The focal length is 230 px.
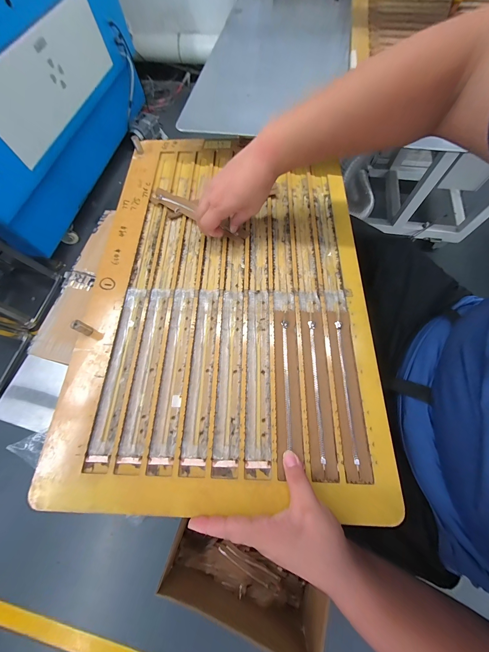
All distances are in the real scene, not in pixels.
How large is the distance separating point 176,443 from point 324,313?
283 mm

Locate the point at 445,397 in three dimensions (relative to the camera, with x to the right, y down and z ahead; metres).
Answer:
(0.266, 0.095, 0.303)

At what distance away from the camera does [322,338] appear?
0.35 m

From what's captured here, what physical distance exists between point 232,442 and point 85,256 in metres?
0.41

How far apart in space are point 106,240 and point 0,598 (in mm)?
1446

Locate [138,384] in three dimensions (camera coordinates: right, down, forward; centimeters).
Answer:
(-15.4, 8.6, 33.3)

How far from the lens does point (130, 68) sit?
148.5 centimetres

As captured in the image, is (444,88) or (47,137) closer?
(444,88)

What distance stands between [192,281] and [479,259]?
1.67 meters

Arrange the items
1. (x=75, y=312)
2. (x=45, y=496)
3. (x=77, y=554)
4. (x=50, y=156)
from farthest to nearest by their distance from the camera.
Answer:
(x=50, y=156) → (x=77, y=554) → (x=75, y=312) → (x=45, y=496)

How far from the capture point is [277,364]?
0.34 m

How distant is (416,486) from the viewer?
31.5cm

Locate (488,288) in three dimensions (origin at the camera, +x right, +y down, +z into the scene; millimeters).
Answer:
(1411, -214, 1326)

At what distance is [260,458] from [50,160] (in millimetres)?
1681

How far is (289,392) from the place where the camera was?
1.055 ft

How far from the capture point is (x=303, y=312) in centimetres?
36.3

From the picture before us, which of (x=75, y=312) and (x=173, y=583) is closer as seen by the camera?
(x=75, y=312)

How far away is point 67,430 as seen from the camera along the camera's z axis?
0.31 metres

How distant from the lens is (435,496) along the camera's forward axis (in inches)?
11.83

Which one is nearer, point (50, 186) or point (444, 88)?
point (444, 88)

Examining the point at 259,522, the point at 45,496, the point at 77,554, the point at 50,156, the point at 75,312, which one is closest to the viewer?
the point at 259,522

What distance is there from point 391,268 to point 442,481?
13.80 inches

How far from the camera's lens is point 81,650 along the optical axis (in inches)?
30.83
